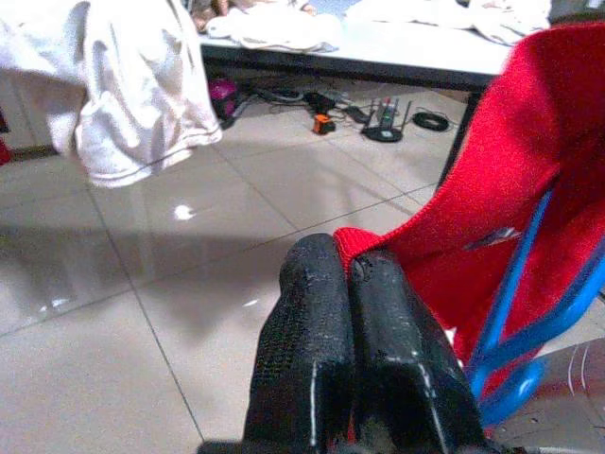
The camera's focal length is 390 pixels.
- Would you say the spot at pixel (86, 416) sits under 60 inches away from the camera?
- yes
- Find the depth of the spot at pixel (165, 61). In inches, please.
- 18 inches
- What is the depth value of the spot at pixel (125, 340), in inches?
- 35 inches
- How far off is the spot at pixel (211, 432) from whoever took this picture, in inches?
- 31 inches
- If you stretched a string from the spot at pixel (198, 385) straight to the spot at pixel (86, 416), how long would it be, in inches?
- 9 inches
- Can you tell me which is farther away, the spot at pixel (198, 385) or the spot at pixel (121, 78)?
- the spot at pixel (198, 385)
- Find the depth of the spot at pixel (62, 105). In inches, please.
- 17 inches
